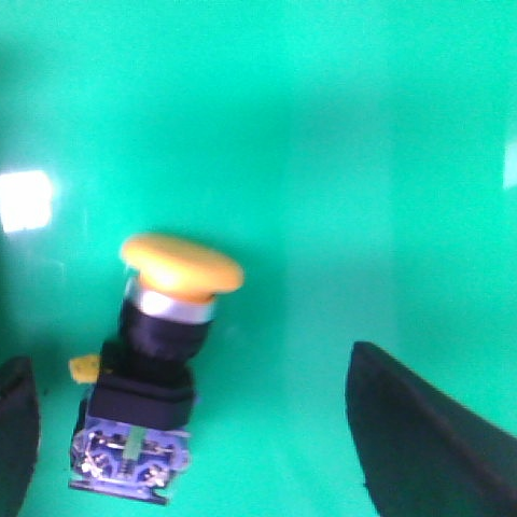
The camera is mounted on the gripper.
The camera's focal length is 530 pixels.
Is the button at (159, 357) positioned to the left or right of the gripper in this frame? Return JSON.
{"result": "left"}

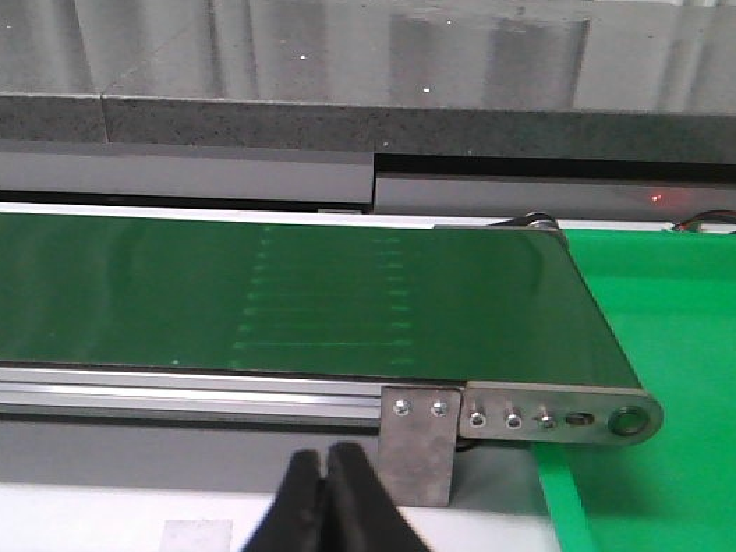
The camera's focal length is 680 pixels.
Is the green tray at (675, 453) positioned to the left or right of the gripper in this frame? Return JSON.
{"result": "right"}

